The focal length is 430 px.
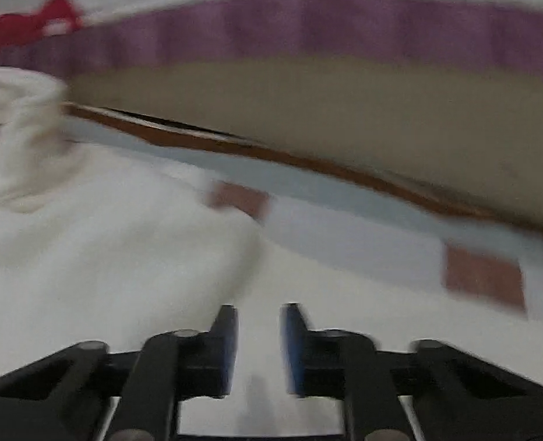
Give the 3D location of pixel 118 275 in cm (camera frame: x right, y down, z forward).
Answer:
(-9.0, 3.3, 24.5)

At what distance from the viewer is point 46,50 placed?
36.5cm

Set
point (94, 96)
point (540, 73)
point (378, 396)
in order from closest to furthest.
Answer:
1. point (378, 396)
2. point (540, 73)
3. point (94, 96)

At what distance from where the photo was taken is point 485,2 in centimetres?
20.8

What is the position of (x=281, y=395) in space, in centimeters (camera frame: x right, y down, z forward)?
(0.6, 9.7, 22.9)

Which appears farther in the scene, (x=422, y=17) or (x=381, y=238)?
(x=381, y=238)

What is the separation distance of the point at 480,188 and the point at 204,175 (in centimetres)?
22.1

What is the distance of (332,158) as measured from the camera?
35.2cm

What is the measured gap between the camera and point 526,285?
0.281 m

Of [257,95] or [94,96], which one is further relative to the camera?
[94,96]

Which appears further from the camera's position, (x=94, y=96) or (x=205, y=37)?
(x=94, y=96)

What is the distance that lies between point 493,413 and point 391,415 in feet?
0.059

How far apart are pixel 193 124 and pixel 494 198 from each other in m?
0.267

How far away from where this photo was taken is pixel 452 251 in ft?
0.989

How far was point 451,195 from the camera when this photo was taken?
1.103 ft

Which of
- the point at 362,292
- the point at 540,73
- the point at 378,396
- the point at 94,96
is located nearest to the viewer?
the point at 378,396

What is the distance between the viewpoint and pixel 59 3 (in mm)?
324

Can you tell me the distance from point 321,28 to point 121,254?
191mm

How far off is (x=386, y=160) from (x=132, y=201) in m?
0.194

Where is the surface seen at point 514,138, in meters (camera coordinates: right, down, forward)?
(0.174, -0.058, 0.275)

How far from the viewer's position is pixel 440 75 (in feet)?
0.853

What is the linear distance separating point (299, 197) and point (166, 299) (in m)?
0.137

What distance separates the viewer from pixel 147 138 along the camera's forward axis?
37.1 centimetres
